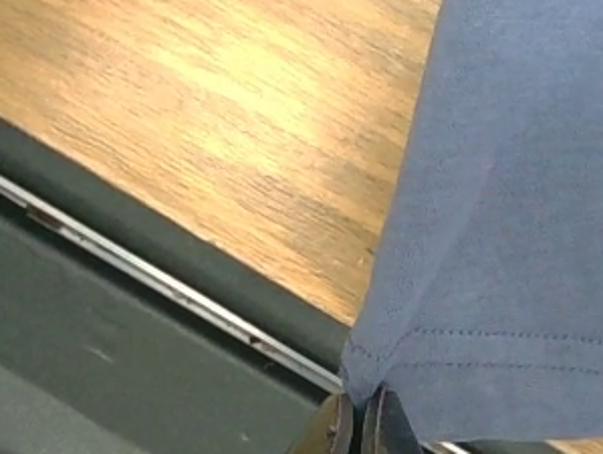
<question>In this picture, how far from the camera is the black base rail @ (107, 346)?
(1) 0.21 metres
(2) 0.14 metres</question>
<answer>1</answer>
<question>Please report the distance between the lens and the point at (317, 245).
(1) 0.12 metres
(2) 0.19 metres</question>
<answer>2</answer>
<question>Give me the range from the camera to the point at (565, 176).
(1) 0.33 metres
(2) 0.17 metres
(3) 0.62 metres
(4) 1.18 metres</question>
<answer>2</answer>
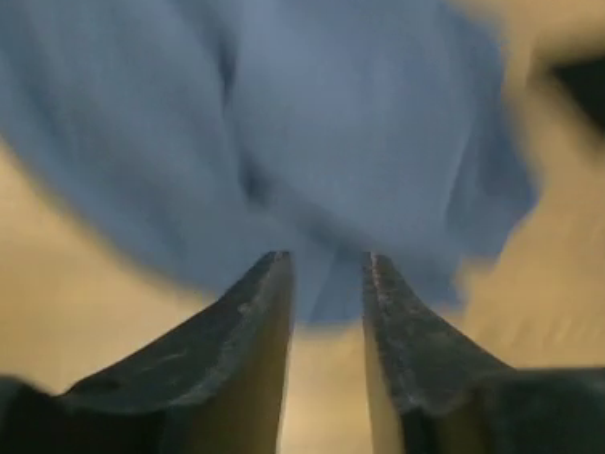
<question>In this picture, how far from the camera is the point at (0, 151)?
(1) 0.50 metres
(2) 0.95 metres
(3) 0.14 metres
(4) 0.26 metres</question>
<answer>4</answer>
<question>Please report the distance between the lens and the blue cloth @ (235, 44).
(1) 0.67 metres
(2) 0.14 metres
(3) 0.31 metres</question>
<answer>3</answer>
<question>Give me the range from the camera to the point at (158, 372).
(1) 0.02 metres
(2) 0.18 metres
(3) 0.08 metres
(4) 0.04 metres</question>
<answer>3</answer>
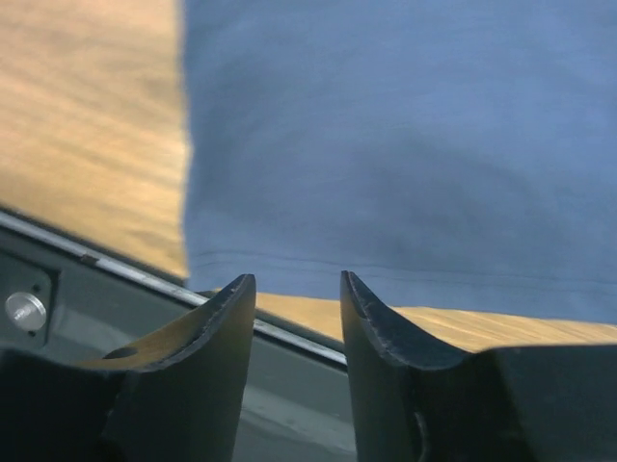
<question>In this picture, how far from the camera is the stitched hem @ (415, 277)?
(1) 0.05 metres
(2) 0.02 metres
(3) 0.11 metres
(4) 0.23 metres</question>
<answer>4</answer>
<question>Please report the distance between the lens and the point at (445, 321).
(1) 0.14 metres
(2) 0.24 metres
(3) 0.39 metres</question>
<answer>2</answer>
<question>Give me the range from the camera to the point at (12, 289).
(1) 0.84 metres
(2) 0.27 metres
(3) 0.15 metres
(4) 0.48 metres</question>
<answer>2</answer>
